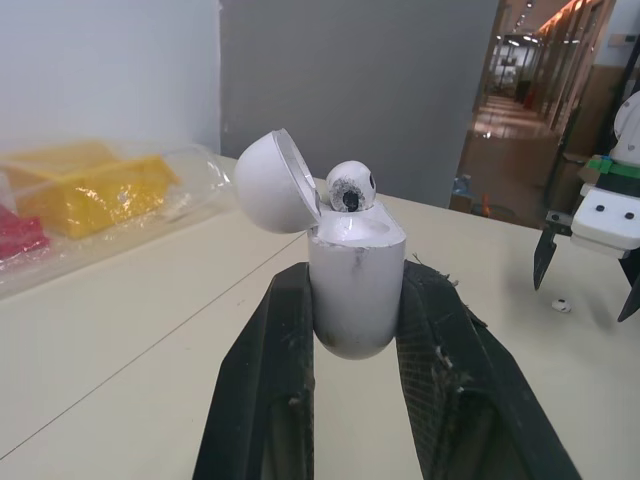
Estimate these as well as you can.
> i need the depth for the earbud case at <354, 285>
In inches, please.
3.0 inches
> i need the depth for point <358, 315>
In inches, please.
3.0 inches
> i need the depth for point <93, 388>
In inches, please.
10.4 inches
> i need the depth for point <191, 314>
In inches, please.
13.5 inches
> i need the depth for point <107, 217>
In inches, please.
16.9 inches
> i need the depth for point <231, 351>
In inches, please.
2.6 inches
